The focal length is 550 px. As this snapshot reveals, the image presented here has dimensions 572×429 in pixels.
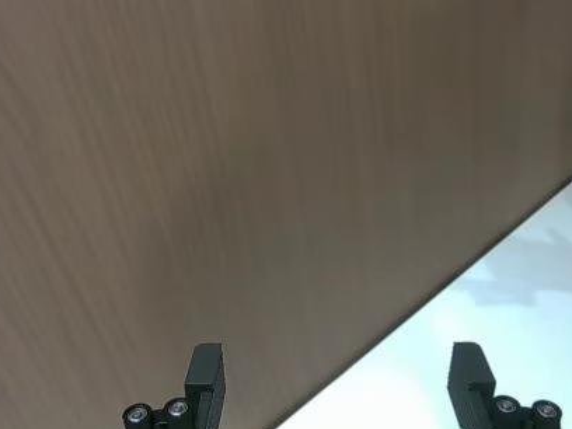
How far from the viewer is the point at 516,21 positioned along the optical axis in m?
0.525

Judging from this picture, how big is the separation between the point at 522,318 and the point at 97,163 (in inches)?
15.99

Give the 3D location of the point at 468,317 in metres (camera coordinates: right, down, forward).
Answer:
(0.177, 0.100, 0.519)

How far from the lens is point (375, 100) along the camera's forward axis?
422 millimetres

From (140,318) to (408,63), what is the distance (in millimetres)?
278

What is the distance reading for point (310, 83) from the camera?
375 millimetres

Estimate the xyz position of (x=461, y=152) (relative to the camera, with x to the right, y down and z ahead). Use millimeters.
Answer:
(169, -60, 524)

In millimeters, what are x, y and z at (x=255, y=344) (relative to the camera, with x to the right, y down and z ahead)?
(-22, 96, 407)

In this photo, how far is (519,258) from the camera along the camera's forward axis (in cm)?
59.3

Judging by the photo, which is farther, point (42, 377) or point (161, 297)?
point (161, 297)

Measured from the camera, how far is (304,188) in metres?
0.398

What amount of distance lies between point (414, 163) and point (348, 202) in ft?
0.272

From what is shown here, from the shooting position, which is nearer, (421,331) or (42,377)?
(42,377)

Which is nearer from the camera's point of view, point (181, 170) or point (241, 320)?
point (181, 170)

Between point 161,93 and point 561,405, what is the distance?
36.8 cm

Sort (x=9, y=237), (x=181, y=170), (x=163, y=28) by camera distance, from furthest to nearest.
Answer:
(x=181, y=170) → (x=163, y=28) → (x=9, y=237)

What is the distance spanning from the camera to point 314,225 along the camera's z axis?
0.414 meters

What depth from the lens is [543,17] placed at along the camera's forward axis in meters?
0.556

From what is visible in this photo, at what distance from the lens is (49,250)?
0.288 metres

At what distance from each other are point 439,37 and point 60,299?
1.139 ft

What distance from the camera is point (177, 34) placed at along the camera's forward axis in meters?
0.304

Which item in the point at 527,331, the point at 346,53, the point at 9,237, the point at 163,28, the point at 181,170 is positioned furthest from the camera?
the point at 527,331

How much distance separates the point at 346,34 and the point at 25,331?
273mm
